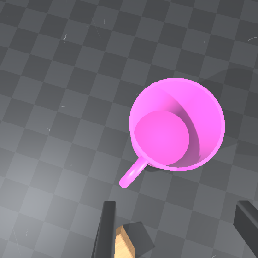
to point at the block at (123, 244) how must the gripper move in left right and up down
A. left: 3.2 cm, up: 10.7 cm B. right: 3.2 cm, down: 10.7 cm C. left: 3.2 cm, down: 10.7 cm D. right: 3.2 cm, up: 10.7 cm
C
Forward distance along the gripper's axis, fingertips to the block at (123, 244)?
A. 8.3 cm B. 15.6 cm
A
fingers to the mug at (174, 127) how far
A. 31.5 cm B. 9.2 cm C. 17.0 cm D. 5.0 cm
C
